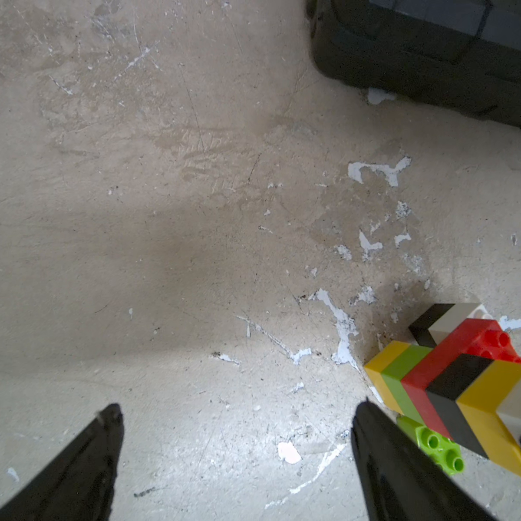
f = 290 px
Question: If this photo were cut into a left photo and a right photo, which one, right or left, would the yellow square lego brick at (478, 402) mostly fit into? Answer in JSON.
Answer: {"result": "right"}

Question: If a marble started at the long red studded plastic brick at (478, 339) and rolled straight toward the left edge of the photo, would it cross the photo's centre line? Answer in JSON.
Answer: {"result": "yes"}

